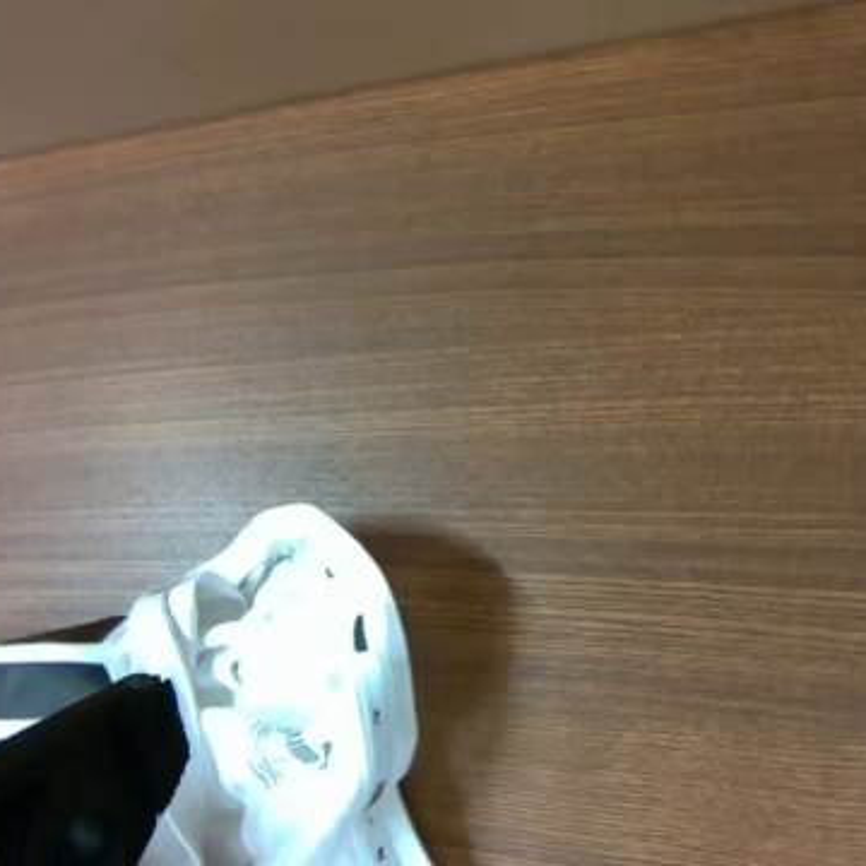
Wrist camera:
Estimate how far from the lens the white fabric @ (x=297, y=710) is. Round it.

24 centimetres.

Left or right of the claw is the white fabric?

Left.

